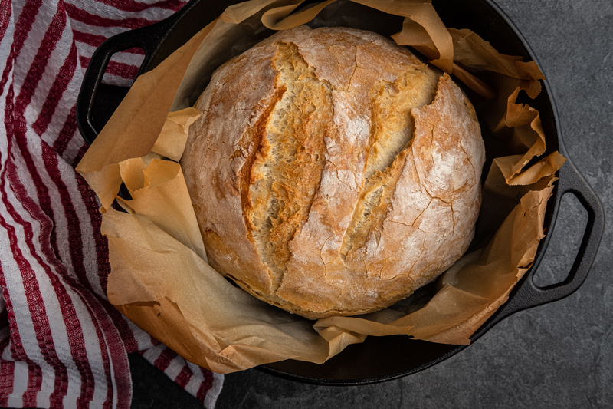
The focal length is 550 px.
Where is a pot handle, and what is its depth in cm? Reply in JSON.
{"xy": [582, 255], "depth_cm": 38.2}
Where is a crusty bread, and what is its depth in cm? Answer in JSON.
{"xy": [333, 171], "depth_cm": 37.3}
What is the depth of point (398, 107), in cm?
38.7
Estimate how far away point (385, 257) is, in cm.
38.7
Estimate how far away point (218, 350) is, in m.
0.388
